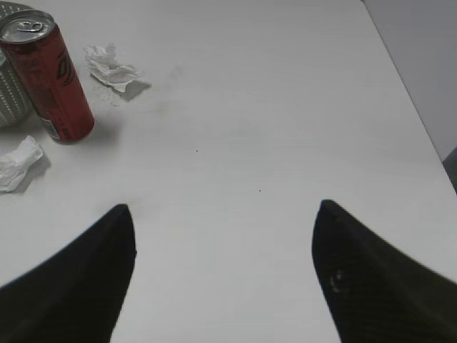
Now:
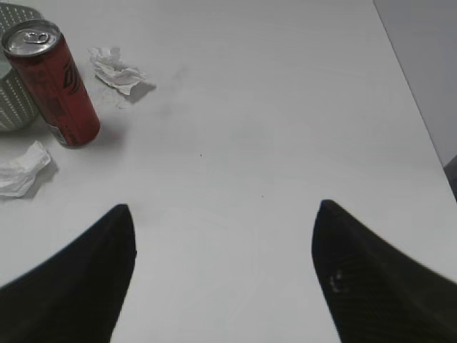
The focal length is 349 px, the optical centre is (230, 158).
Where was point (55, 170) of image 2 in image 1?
[47, 165]
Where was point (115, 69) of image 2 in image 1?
[110, 68]
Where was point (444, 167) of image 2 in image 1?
[443, 161]
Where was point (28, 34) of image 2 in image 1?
[22, 23]
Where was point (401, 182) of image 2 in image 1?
[400, 177]
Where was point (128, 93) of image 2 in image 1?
[123, 90]
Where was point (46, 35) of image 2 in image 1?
[40, 24]
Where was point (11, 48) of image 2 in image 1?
[4, 36]
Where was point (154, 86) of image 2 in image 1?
[149, 85]
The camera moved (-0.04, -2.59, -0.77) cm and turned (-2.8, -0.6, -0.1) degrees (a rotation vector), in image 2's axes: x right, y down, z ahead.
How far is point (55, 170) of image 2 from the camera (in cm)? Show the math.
Match in image 1: (47, 165)
Lens distortion: small
With the camera's turn undone = (47, 165) rotated by (2.8, 0.6, 0.1) degrees = (52, 148)
Disparity in y = 148 - 170 = -22 px
Pixels from centre = 148 - 158 = -10 px
Depth = (focal length * move down - pixels from centre * move ahead) / disparity = (349 * (-2.59) - (-10) * (-0.77)) / (-22) = (-903.91 - 7.7) / (-22) = -911.61 / (-22) = 41.4 cm
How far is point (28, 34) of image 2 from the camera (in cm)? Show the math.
Match in image 1: (22, 23)
Lens distortion: small
With the camera's turn undone = (22, 23) rotated by (2.8, 0.6, 0.1) degrees = (23, 4)
Disparity in y = 4 - 34 = -30 px
Pixels from centre = 4 - 158 = -154 px
Depth = (focal length * move down - pixels from centre * move ahead) / disparity = (349 * (-2.59) - (-154) * (-0.77)) / (-30) = (-903.91 - 118.58) / (-30) = -1022.49 / (-30) = 34.1 cm
